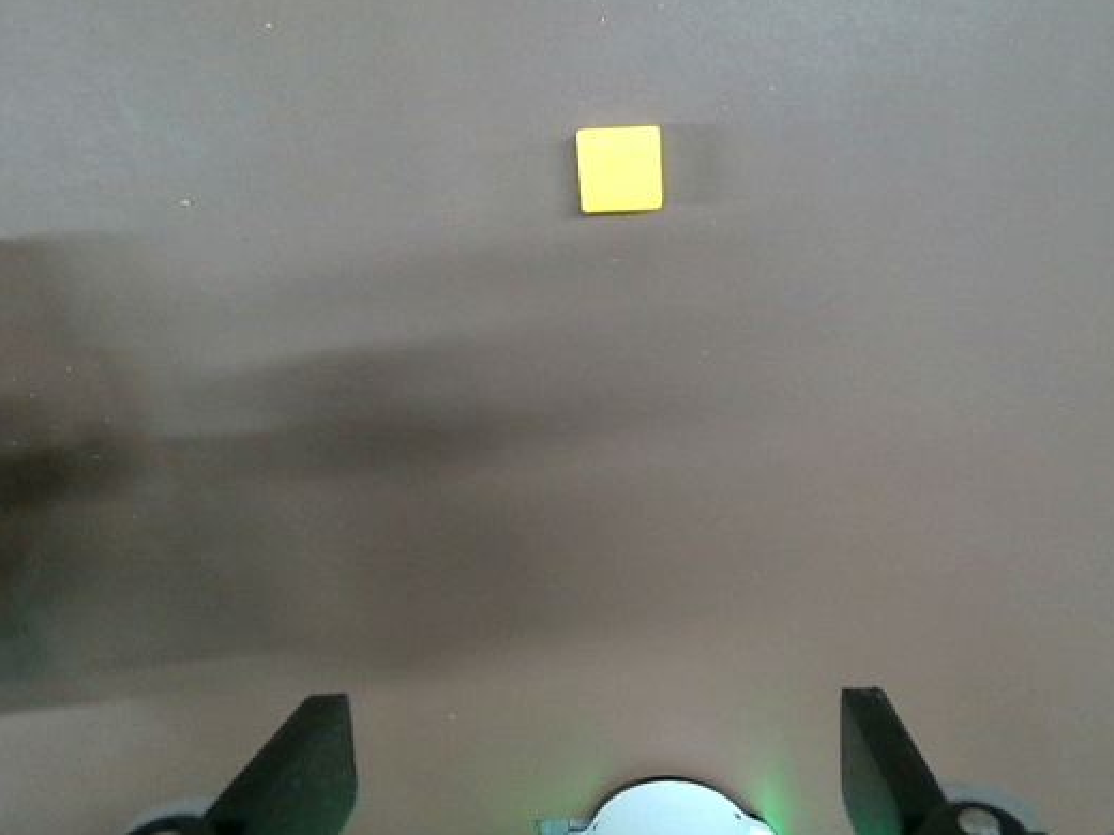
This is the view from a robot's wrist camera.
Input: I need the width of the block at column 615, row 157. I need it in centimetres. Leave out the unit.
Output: 4.9
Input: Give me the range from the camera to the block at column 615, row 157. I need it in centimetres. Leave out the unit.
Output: 49.2
